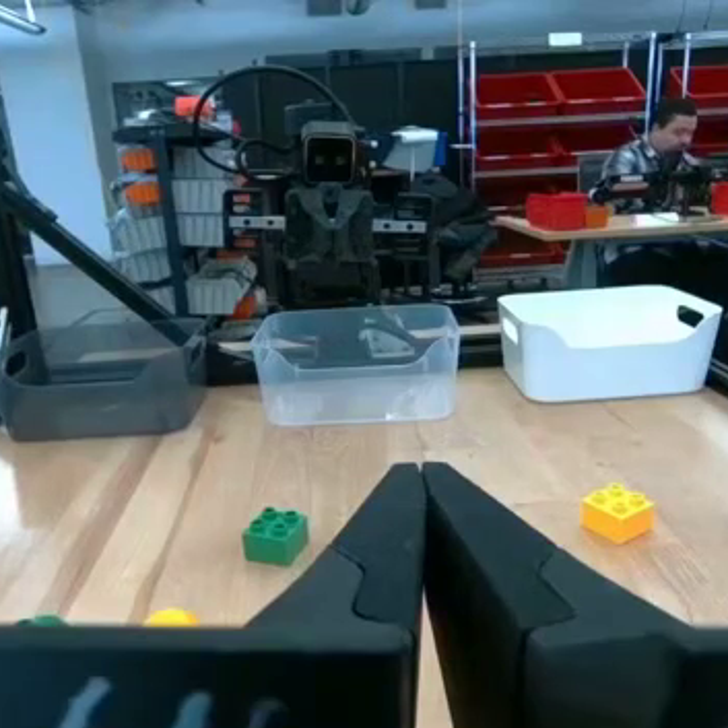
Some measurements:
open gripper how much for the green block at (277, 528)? 3.7 cm
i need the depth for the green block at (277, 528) 39.9 cm
